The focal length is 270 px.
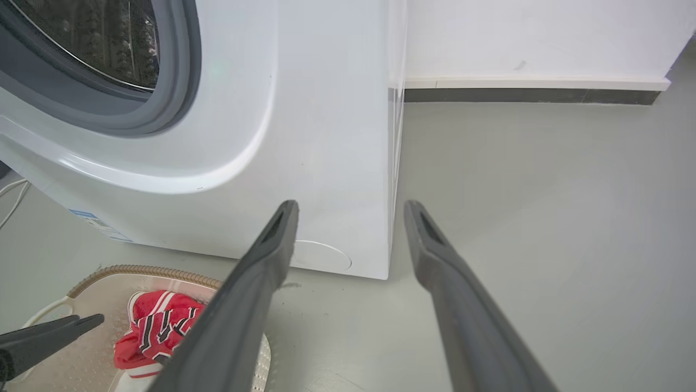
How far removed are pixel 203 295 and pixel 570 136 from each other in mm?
858

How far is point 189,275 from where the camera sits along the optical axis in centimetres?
36.0

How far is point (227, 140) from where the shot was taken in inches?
11.16

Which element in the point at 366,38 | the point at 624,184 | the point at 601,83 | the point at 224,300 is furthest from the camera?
the point at 601,83

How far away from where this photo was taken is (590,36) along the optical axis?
1.947 ft

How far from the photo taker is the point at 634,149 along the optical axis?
594 mm

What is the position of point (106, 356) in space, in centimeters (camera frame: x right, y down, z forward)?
(-37.8, 25.9, 40.3)

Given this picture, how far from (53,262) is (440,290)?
897 mm

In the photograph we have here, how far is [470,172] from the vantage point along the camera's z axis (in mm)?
617

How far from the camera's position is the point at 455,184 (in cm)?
60.2

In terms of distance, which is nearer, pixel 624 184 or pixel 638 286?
pixel 638 286

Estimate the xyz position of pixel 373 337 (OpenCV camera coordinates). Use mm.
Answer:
(45, 231, 424)

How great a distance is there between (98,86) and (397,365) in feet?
1.885

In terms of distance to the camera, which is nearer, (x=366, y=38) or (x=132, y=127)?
(x=366, y=38)

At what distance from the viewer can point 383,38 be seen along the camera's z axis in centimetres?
16.2

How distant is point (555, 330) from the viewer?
0.397 m

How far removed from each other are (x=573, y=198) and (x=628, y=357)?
29.8cm

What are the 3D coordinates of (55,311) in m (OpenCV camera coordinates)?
(-0.393, 0.161, 0.339)

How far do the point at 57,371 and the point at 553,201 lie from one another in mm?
879

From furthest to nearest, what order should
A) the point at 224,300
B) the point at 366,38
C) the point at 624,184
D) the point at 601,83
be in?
the point at 601,83, the point at 624,184, the point at 366,38, the point at 224,300

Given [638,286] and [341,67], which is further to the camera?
[638,286]

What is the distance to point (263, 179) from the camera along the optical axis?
0.291 metres

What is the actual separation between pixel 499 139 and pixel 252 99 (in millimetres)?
648
